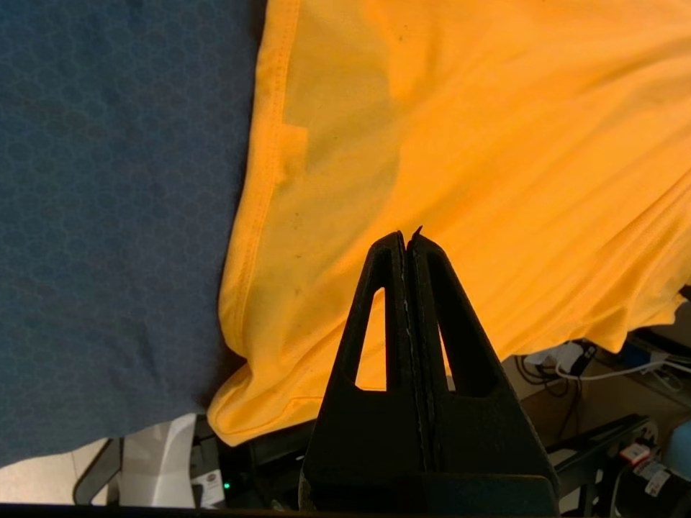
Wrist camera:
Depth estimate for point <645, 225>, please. 36.7 centimeters
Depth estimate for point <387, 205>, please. 25.4 centimeters
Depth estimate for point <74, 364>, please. 20.6 centimeters
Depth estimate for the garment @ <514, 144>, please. 27.7 centimeters
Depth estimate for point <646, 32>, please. 28.9 centimeters
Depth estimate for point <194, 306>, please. 22.3 centimeters
